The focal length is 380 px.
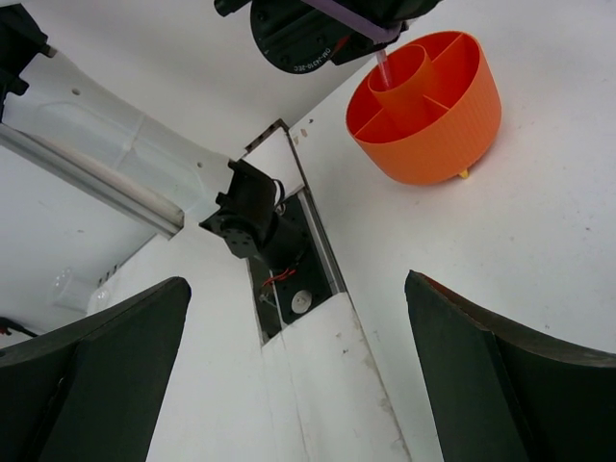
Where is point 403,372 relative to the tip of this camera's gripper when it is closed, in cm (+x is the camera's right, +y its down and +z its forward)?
(8.9, 10.5, 19.0)

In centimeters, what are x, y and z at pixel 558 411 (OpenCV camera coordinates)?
(3.9, 2.8, 5.8)

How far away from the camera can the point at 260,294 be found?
0.514 metres

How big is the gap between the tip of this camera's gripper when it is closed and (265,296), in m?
0.365

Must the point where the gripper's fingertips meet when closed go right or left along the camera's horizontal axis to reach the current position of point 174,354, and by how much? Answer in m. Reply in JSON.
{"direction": "left", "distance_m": 0.043}

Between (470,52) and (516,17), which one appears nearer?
(470,52)

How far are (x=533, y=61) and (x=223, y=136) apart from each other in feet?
1.674

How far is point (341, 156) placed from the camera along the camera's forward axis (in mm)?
550

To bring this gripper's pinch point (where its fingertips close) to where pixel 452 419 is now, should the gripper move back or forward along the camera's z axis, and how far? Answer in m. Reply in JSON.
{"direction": "back", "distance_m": 0.047}

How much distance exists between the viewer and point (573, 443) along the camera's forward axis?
0.059m

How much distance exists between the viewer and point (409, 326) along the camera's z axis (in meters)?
0.357

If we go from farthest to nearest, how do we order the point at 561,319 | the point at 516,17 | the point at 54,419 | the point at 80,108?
the point at 516,17
the point at 80,108
the point at 561,319
the point at 54,419

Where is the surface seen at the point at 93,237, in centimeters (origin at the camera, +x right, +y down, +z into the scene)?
(-47.5, 0.8, 83.1)

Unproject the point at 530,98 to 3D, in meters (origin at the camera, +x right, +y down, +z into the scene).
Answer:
(0.234, -0.143, 0.398)

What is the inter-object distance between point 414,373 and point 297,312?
0.162 metres

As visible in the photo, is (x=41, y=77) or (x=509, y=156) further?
(x=509, y=156)

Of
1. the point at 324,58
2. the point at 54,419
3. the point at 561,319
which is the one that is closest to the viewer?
the point at 54,419

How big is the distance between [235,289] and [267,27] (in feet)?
1.286

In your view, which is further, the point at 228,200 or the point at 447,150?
the point at 228,200

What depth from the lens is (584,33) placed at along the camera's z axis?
0.395 meters

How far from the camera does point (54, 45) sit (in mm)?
560

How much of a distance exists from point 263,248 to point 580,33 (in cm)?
41.6

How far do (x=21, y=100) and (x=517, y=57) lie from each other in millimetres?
499

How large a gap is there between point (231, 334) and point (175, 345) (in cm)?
39.0

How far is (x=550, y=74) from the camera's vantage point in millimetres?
396

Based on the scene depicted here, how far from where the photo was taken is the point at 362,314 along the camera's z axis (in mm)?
397

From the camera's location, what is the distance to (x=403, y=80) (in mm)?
386
